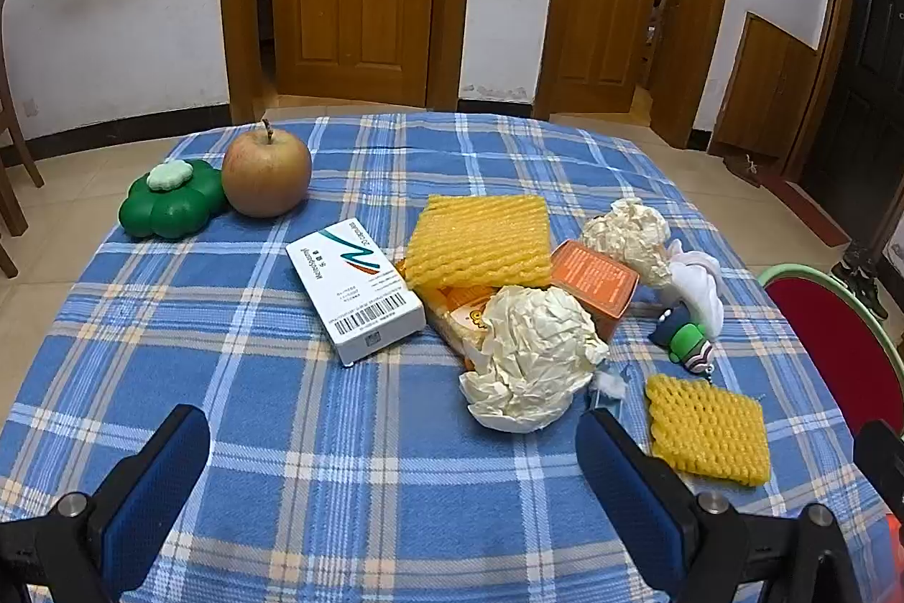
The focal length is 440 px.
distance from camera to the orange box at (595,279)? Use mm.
The camera is 216 millimeters from the orange box at (595,279).
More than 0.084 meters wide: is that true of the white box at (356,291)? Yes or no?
No
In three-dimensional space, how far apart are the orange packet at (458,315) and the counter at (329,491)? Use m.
Looks like 0.108 meters.
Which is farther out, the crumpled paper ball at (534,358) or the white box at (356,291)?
the white box
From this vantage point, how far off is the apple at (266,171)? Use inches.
Somewhere near 11.4 inches.
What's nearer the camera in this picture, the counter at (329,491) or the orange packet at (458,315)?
Should be the counter.
